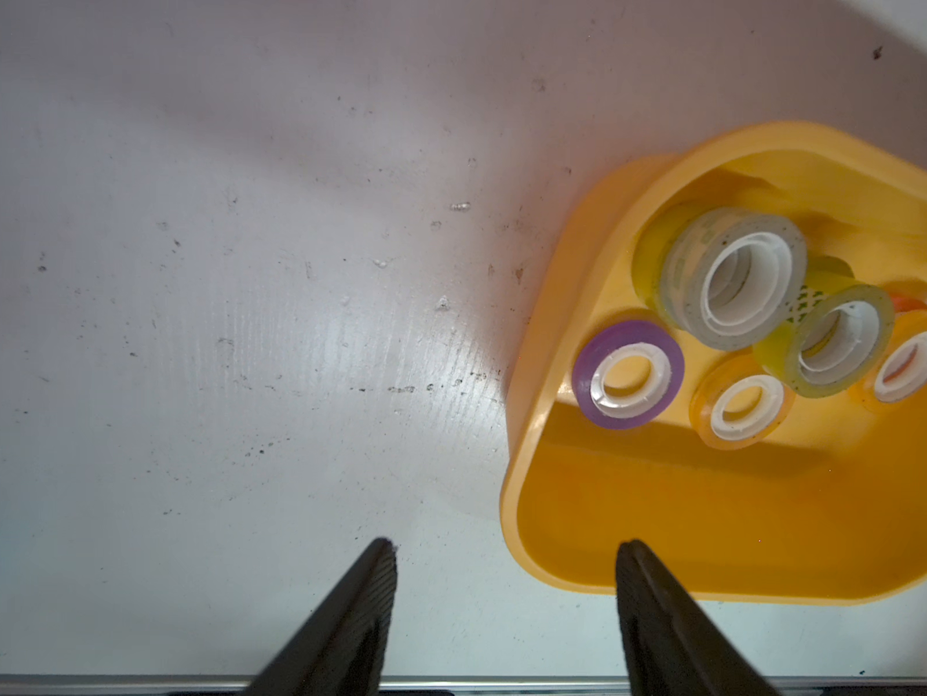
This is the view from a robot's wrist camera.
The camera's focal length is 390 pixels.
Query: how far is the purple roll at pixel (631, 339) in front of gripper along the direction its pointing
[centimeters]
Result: about 9.6cm
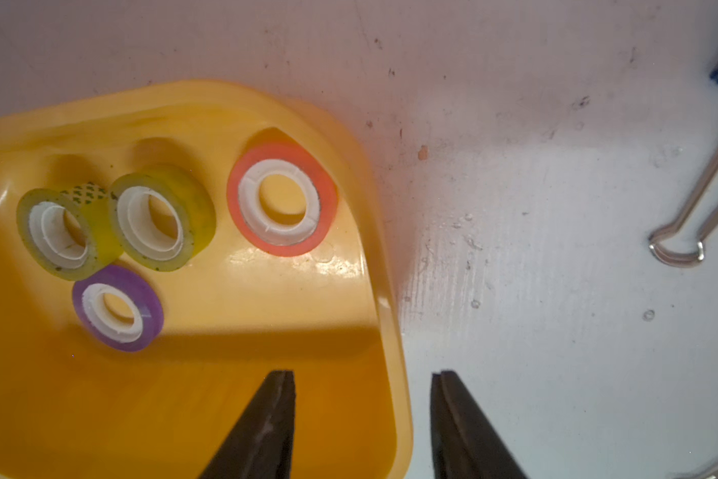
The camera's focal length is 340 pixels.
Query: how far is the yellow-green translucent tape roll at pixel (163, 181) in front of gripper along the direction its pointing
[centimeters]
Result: about 8.2cm
